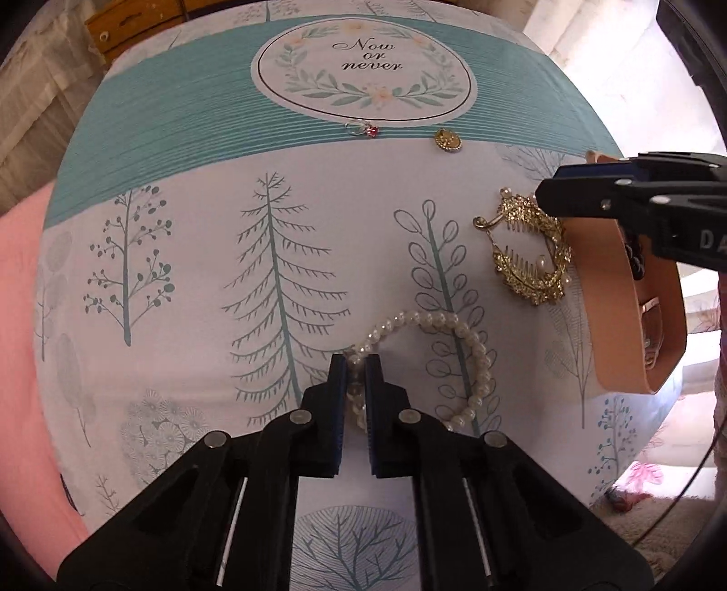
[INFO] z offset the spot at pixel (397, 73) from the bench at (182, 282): 5 centimeters
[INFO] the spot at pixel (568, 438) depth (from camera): 13 centimeters
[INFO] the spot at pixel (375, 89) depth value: 17 centimeters
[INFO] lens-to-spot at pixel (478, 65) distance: 20 centimeters
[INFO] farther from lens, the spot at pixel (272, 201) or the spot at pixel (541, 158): The spot at pixel (541, 158)
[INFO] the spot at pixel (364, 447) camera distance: 12 centimeters
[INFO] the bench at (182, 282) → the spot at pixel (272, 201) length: 7 centimeters
